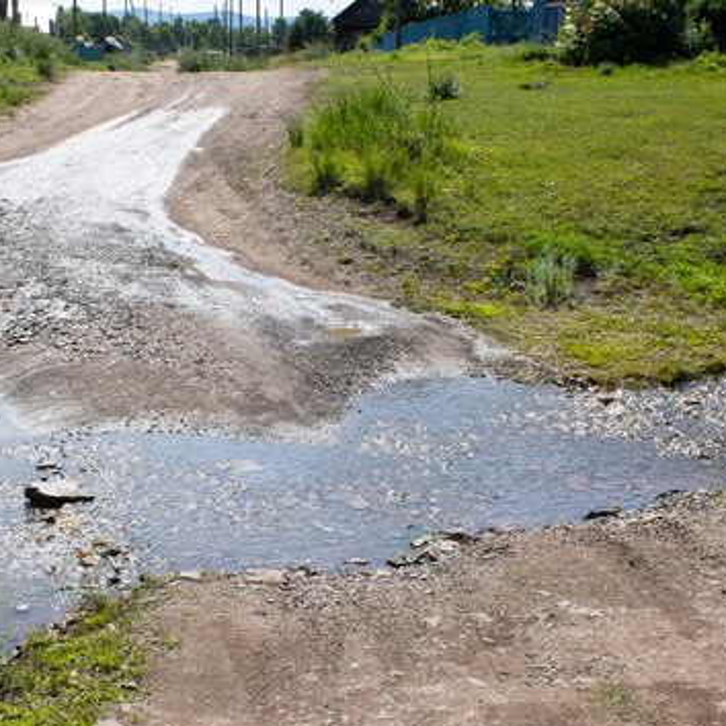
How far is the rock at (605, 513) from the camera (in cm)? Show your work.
Endpoints: (583, 515), (621, 511)
Real size ≈ 22.7 cm
Size in the image = √((621 - 583)² + (515 - 511)²) = 38 px
Focal length ≈ 1340 px
Depth = focal length × real size / size in the image = 1340 × 22.7 / 38 = 800.5 cm
